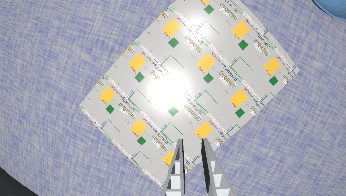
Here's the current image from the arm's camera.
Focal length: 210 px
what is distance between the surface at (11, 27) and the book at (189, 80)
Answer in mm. about 317 mm
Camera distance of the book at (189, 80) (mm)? about 218 mm
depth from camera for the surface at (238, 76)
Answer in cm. about 21.2 cm
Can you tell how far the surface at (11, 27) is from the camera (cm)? about 26.3 cm
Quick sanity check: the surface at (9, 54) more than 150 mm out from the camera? yes
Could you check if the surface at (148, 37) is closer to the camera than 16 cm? no
